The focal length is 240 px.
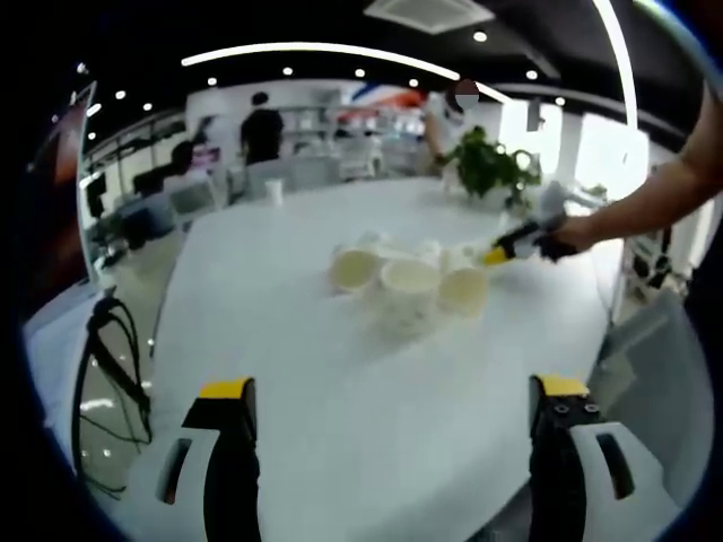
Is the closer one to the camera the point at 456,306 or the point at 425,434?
the point at 425,434

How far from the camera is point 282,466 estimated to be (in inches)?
6.26

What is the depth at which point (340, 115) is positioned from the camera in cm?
430.0

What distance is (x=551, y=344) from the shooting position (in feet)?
0.967

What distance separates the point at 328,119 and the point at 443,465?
551.9 cm

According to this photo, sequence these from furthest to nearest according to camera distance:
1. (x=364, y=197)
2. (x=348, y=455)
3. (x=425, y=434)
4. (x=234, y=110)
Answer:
(x=234, y=110)
(x=364, y=197)
(x=425, y=434)
(x=348, y=455)

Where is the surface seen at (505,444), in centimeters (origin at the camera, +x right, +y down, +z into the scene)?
(12.5, 17.3, 18.1)

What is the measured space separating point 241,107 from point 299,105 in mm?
1235

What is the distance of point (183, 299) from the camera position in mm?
348

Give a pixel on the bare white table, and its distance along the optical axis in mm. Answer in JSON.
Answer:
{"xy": [339, 429], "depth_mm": 203}

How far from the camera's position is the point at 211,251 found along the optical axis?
518 mm

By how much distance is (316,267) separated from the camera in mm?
462

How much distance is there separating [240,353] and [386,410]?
20.5 centimetres

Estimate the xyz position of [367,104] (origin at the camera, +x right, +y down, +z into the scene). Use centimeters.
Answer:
(-37.8, -392.7, 443.4)

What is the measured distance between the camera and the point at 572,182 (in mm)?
3566

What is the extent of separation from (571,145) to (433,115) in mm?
4250

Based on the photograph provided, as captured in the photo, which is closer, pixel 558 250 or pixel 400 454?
pixel 400 454

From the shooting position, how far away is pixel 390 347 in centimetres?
30.2

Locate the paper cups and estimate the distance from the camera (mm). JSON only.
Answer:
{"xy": [409, 279], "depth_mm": 303}
